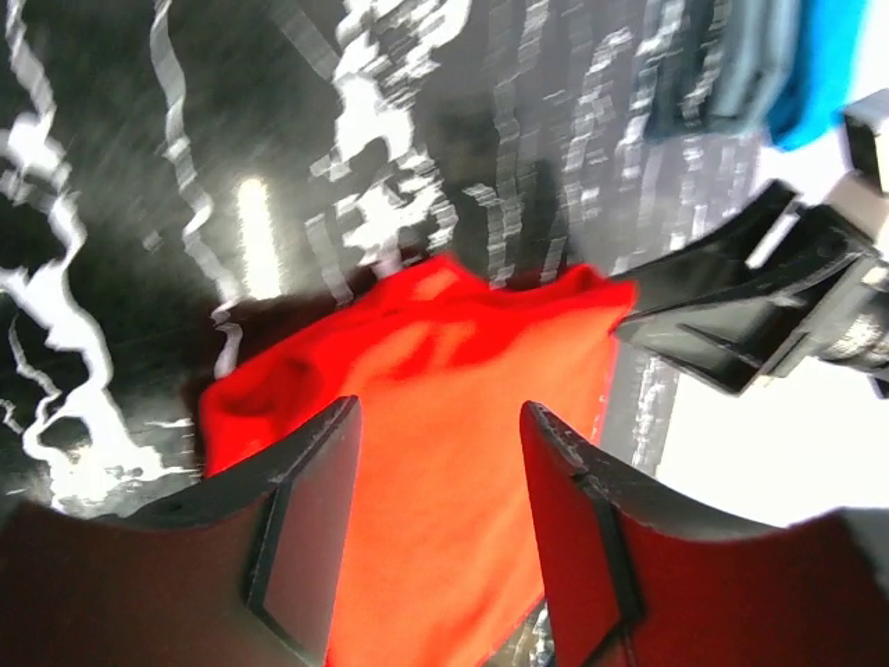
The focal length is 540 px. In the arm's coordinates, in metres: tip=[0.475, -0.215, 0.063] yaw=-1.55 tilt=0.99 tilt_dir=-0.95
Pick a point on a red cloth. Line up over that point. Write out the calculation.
Red cloth: pixel (442, 355)
Spot straight below the gripper: (368, 380)
Offset right in the image ≈ 0.035 m
Offset up in the image ≈ -0.003 m
Image right, in the arm's axes = (cos(yaw), sin(yaw)) = (cos(-1.55), sin(-1.55)) = (0.021, -1.000)
Image up, in the arm's axes = (-sin(yaw), cos(yaw)) = (1.000, 0.021)
Move = offset right * image right + offset up * image up = 0.035 * (0.021, -1.000) + (-0.003) * (1.000, 0.021) = (-0.002, -0.035) m
New position = tip + move = (0.475, -0.215) + (-0.002, -0.035) = (0.473, -0.250) m
Length of the move = sqrt((-0.002)^2 + (-0.035)^2) = 0.035 m
Lined up already (within 0.02 m)? 0.035 >= 0.02, so no
